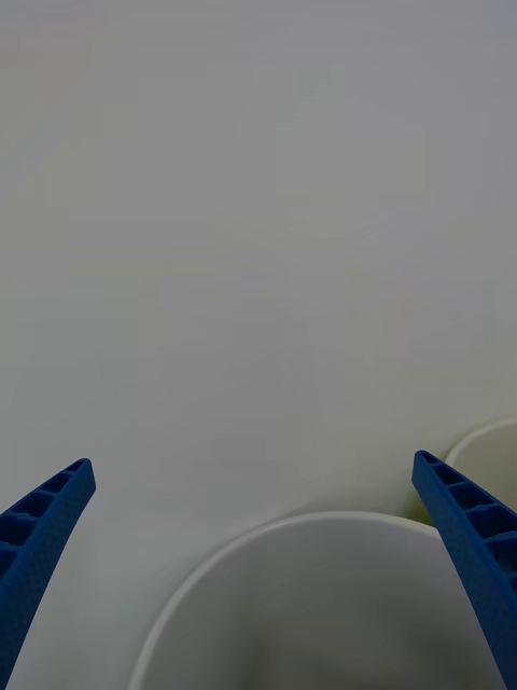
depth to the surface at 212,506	26cm
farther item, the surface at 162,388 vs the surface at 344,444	The surface at 344,444
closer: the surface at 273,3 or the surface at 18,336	The surface at 18,336
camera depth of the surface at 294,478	28cm
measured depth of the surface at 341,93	25cm
